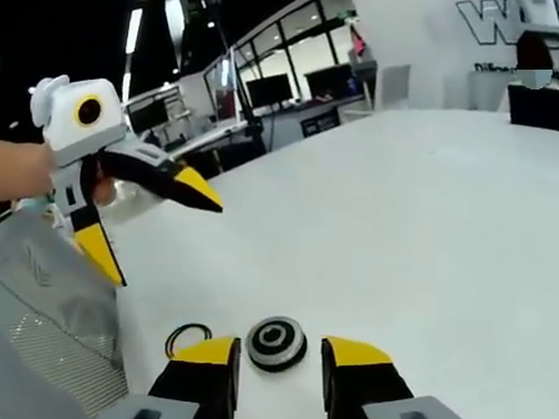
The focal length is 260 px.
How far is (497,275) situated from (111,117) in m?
0.366

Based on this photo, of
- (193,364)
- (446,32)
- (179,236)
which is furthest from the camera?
(446,32)

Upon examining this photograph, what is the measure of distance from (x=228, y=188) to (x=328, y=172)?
0.222 meters

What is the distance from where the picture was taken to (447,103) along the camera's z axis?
6.064ft

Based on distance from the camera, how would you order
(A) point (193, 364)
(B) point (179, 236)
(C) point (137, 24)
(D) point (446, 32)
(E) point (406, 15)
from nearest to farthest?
(A) point (193, 364) → (B) point (179, 236) → (D) point (446, 32) → (E) point (406, 15) → (C) point (137, 24)

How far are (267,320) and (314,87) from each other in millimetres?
3479

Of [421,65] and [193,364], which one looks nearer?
[193,364]

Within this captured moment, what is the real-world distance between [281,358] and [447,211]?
253 mm

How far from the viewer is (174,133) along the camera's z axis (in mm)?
4128

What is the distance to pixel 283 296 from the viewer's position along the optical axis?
0.760 ft

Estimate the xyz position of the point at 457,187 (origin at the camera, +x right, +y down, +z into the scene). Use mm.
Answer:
(255, -31, 315)

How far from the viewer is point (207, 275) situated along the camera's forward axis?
29.2 cm

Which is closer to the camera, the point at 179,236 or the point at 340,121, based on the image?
the point at 179,236

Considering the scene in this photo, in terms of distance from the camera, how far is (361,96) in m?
2.244

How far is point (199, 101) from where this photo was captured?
461.7 cm

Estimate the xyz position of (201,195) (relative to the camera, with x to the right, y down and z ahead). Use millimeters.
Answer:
(-62, -11, 203)

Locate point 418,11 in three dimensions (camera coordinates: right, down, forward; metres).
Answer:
(1.218, -1.730, 1.572)

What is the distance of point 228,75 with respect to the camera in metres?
0.773

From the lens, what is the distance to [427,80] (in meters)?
1.882

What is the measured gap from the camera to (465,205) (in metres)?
0.272

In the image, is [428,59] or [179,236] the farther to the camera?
[428,59]

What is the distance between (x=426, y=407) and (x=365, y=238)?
0.239 meters

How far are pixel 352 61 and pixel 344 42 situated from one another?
100.8 centimetres
